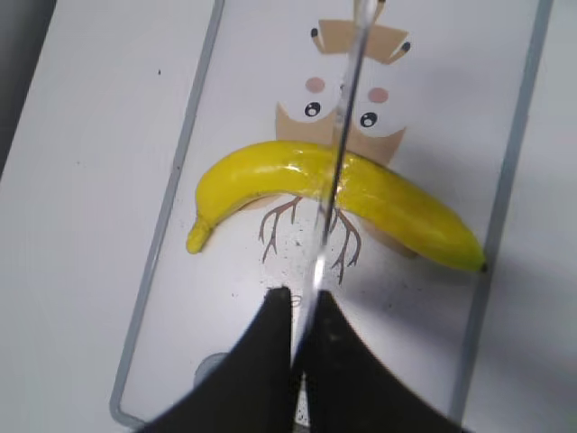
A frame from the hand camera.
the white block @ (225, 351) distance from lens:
No white block in this image.
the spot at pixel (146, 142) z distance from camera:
0.33m.
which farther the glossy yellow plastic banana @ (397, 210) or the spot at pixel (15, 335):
The spot at pixel (15, 335).
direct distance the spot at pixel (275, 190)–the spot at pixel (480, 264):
0.12m.
